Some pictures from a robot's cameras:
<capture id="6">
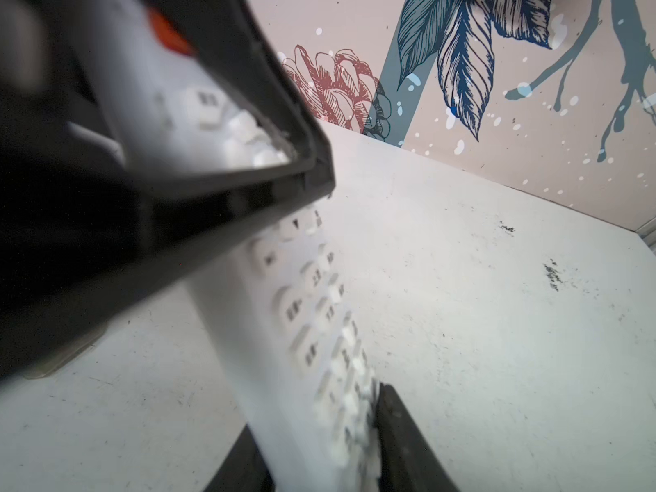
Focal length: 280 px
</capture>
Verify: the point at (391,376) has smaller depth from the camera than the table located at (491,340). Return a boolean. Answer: True
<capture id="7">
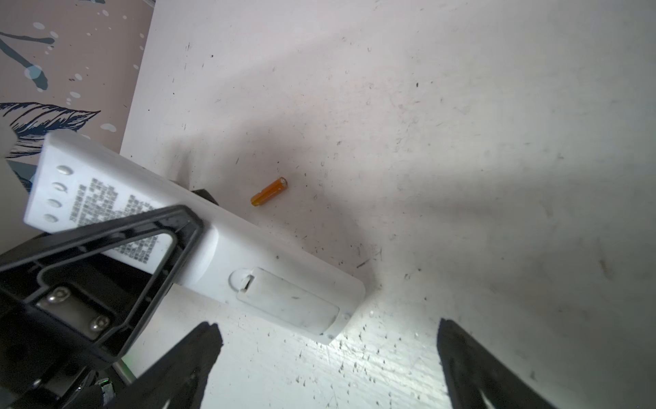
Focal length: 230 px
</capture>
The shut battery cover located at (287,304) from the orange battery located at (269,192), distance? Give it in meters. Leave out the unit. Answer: 0.115
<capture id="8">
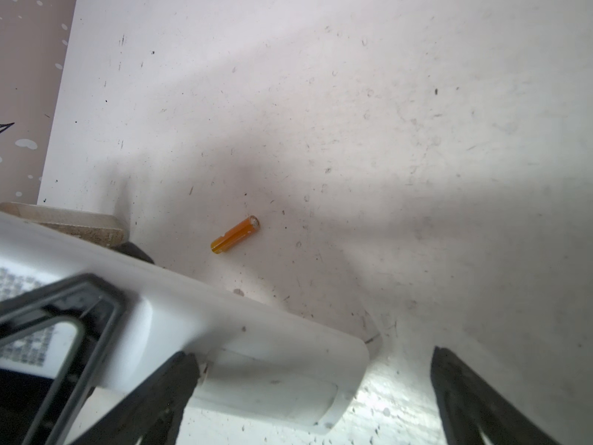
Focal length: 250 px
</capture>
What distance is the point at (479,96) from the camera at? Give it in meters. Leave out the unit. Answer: 0.117
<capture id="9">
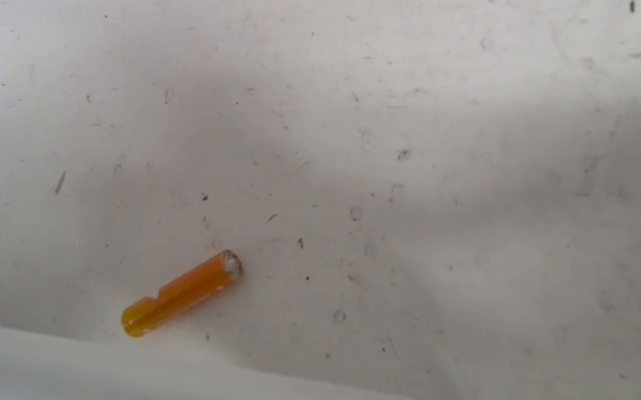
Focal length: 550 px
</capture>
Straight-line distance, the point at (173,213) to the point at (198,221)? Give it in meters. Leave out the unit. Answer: 0.011
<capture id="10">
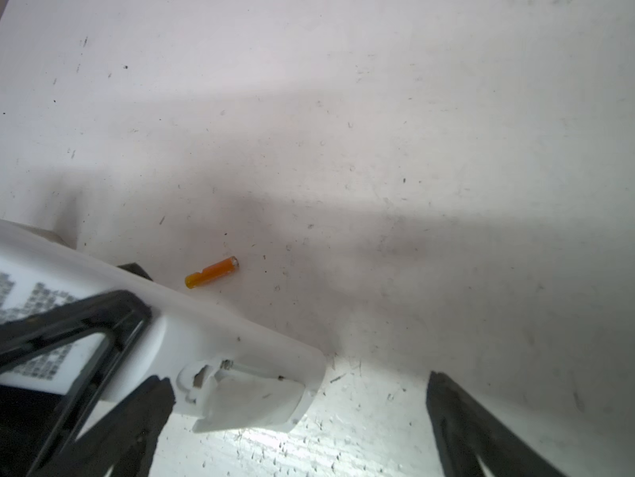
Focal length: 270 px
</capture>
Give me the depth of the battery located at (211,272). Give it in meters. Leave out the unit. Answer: 0.198
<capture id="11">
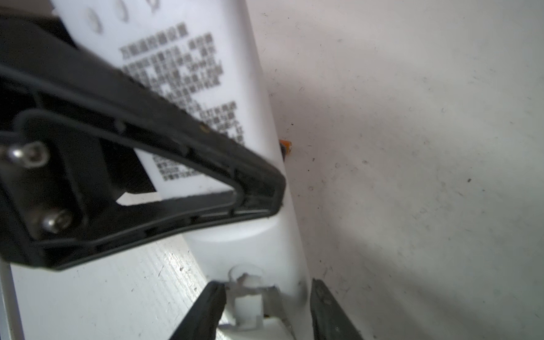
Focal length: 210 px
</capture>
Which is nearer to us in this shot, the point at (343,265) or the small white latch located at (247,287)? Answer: small white latch located at (247,287)
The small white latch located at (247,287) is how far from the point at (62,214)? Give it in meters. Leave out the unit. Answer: 0.071
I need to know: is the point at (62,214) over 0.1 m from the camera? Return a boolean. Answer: False
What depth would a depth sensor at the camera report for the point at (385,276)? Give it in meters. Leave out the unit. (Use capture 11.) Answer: 0.143
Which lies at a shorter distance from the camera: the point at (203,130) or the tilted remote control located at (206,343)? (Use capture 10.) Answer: tilted remote control located at (206,343)
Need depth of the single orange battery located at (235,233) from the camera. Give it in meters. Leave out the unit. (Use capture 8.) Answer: 0.186
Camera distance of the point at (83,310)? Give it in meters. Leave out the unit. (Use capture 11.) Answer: 0.163
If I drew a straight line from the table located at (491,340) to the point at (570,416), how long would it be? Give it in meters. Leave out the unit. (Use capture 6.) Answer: 0.090
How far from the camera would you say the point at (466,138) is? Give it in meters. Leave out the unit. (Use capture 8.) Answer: 0.118
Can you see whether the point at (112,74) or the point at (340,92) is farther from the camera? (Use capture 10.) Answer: point at (112,74)
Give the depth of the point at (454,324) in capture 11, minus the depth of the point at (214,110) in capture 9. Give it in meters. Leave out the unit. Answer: -0.065
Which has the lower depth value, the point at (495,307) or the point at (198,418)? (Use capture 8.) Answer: point at (495,307)
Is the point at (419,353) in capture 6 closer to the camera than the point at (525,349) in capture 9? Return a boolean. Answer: False
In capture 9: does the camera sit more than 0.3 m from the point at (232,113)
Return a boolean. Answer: False
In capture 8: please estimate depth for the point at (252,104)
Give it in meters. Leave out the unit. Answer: 0.204
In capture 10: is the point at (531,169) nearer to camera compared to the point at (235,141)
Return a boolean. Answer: True
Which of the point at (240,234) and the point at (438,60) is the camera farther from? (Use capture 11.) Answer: point at (438,60)
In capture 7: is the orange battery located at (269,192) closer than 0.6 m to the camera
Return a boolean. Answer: True
